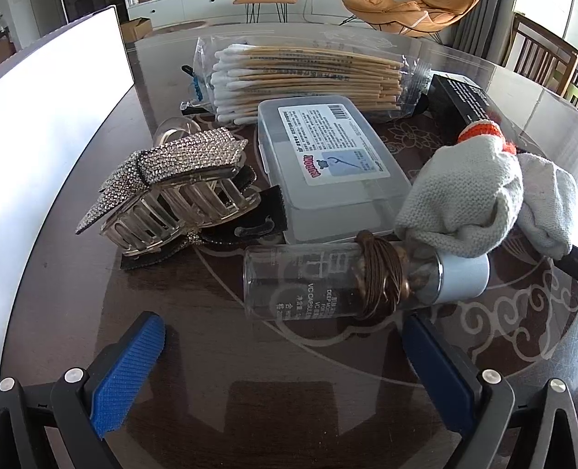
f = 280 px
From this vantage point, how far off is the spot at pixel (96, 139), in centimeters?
about 20.6 centimeters
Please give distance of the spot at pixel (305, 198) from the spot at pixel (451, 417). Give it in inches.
about 4.2 inches
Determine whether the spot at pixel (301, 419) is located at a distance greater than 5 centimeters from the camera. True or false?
true
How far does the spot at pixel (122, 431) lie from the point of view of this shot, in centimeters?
about 8.7 centimeters
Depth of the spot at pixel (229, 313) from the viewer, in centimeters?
about 12.3 centimeters
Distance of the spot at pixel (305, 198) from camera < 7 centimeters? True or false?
false
